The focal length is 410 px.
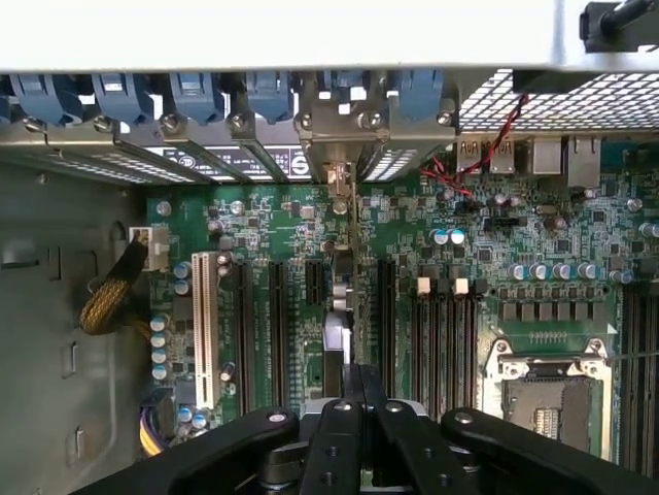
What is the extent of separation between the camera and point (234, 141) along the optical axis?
0.126 meters

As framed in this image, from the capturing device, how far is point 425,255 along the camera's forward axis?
23.1 cm

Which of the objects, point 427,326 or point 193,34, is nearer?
point 193,34

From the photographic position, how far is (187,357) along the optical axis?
0.233m

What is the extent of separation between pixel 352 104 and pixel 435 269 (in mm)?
131

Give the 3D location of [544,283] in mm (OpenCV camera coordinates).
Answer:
(124, 18, 233)

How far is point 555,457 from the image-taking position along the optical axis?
84 mm

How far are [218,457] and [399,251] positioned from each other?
0.166 m

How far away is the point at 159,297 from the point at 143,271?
0.67 inches

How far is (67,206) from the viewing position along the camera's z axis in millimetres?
172

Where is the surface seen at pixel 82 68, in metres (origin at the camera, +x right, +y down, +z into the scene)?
(-0.048, -0.035, 0.077)

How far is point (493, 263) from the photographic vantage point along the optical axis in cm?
23.2

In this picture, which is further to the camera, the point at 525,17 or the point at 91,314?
the point at 91,314

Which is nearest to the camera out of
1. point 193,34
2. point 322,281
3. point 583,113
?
point 193,34

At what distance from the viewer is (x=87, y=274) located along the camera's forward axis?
0.187 metres

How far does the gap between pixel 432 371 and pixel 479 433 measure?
141 millimetres

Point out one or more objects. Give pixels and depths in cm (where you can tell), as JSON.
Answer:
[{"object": "CPU socket", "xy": [546, 397], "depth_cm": 23.4}, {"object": "gpu", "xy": [346, 308]}]

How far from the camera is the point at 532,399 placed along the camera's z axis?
234 millimetres
